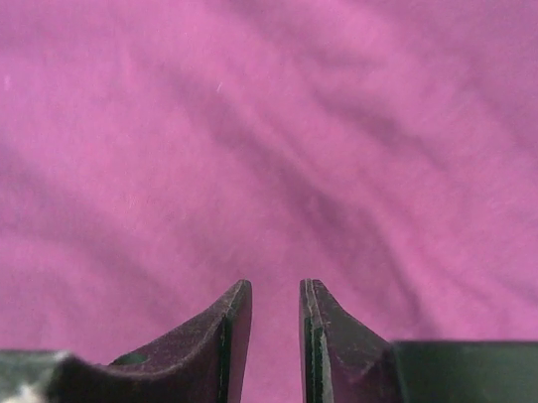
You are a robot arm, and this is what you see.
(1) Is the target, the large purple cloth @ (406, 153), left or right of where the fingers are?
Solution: Right.
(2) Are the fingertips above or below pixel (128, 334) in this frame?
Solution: Above.
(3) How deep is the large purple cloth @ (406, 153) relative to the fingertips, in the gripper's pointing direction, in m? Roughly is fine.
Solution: Approximately 0.07 meters.
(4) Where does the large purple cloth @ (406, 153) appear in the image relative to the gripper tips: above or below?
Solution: Above.
